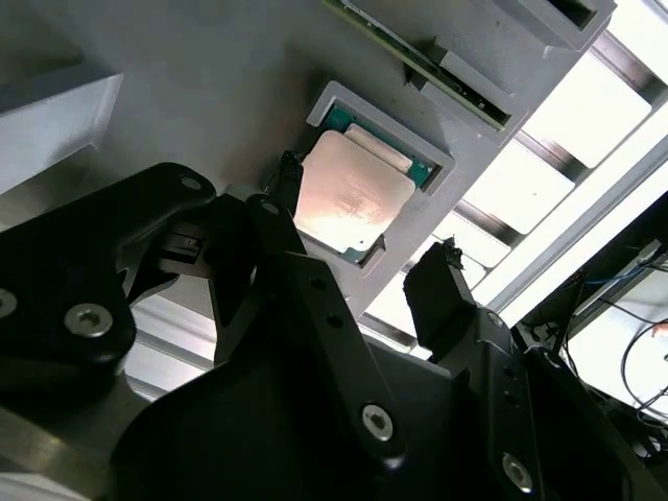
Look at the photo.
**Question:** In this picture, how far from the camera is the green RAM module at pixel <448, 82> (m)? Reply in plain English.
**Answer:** From the lens, the green RAM module at pixel <448, 82> is about 0.133 m away.

